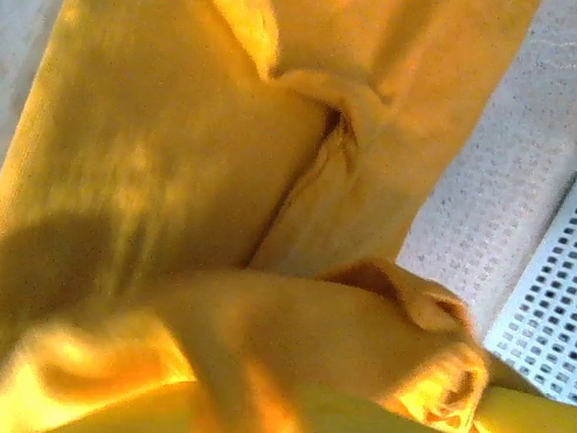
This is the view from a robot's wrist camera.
What left/right and up/down correction puts the orange t-shirt at [168, 169] dead ahead of the jaws? I need it in meters. Roughly is fine. Answer in a sentence.
Jog 0.02 meters left and 0.03 meters up.
Along the tool's pointing axis, how far past the tip is the orange t-shirt at [168, 169]? I need it in meters. Roughly is fine. Tell me briefly.
0.07 meters.
